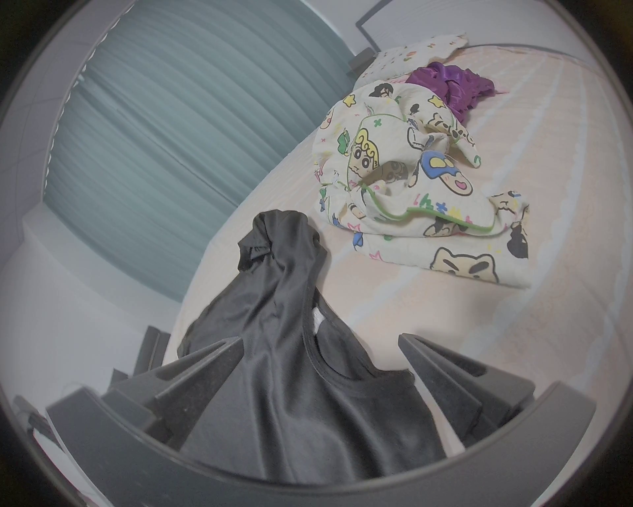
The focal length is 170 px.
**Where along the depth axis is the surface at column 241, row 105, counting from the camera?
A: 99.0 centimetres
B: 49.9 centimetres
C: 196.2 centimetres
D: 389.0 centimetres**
A

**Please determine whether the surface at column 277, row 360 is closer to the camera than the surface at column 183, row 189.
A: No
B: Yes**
B

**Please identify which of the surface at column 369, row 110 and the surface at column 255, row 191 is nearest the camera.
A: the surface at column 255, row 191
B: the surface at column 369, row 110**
B

